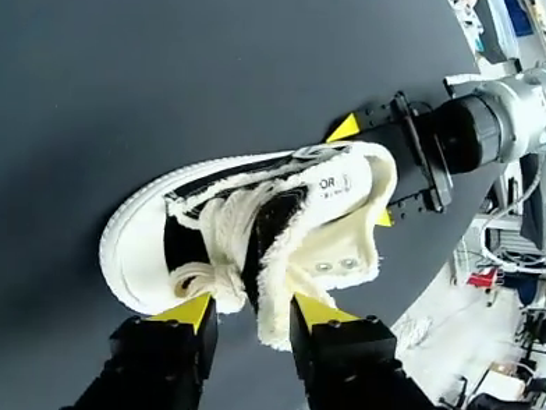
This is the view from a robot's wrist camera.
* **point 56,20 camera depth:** 6 inches
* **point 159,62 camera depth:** 8 inches
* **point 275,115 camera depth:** 10 inches
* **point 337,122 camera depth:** 12 inches
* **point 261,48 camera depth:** 10 inches
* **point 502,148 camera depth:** 9 inches
